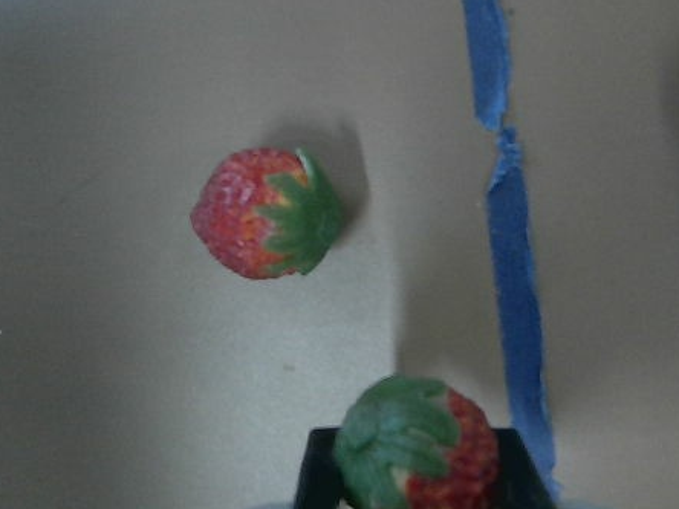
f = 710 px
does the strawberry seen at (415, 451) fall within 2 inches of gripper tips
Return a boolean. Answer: true
